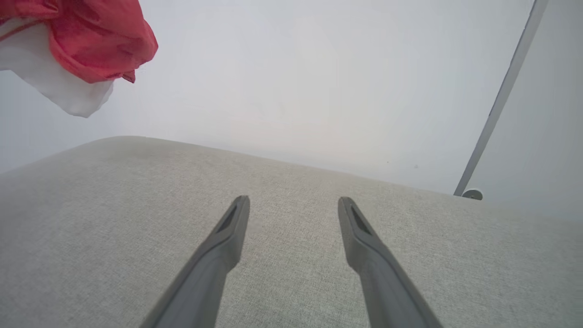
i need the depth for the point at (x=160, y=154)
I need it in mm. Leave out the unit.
452
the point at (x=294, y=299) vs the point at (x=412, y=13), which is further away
point at (x=412, y=13)
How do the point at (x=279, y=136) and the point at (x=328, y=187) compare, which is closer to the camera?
point at (x=328, y=187)
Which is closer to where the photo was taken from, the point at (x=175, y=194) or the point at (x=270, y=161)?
point at (x=175, y=194)
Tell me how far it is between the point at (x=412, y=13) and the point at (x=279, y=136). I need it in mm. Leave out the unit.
394
